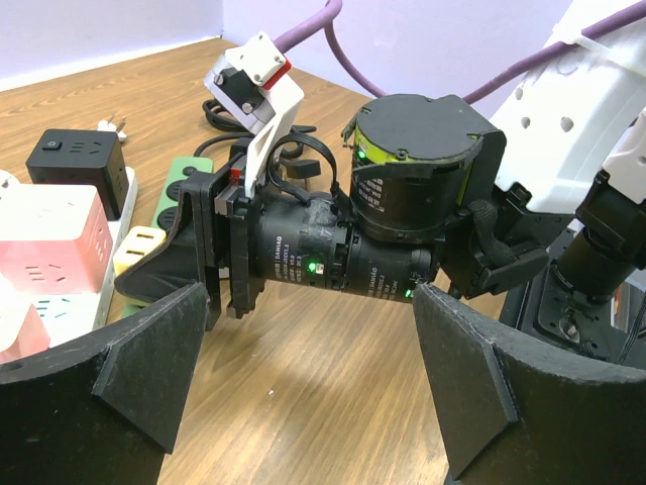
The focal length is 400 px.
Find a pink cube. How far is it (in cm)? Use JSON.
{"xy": [55, 232], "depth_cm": 26.3}
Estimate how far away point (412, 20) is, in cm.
65.6
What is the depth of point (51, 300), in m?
0.29
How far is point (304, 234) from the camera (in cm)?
22.7
